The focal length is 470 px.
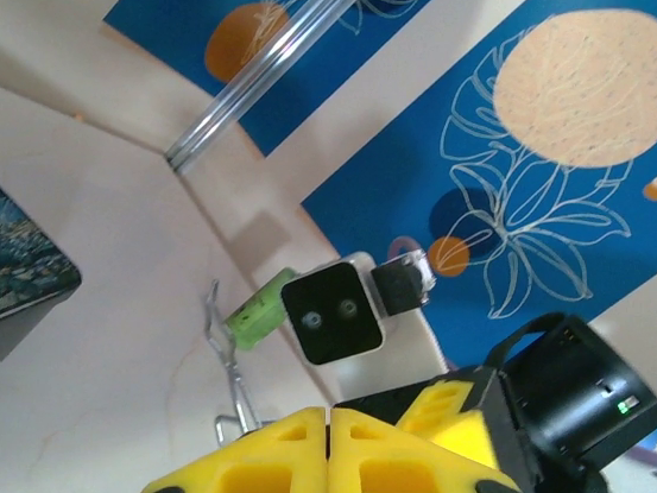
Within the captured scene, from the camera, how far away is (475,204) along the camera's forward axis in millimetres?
704

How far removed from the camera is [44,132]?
22.15 inches

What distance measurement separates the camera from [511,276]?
2.211 feet

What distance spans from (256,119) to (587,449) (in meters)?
0.759

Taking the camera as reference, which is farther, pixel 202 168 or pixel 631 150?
pixel 202 168

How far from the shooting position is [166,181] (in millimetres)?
761

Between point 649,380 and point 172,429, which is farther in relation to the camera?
point 649,380

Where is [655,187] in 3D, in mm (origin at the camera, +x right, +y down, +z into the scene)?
(436, -79, 626)

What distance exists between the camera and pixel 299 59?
2.749ft

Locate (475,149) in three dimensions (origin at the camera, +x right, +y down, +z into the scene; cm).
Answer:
(22.3, -14.8, 71.5)

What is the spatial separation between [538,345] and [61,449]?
11.99 inches

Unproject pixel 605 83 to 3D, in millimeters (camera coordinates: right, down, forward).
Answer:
(388, -228, 662)

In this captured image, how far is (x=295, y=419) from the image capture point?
84mm

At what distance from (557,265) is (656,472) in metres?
0.401

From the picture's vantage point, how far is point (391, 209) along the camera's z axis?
750mm

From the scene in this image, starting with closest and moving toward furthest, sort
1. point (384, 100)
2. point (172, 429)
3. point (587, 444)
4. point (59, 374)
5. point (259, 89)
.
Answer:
point (587, 444) < point (59, 374) < point (172, 429) < point (384, 100) < point (259, 89)

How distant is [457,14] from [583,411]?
2.295 ft

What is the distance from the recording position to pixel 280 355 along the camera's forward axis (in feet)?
2.122

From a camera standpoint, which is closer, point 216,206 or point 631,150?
point 631,150

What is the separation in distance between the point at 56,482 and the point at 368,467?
0.984ft

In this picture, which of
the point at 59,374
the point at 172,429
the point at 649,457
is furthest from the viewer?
the point at 172,429

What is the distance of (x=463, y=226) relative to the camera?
707 millimetres

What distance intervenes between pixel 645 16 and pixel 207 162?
0.720 m
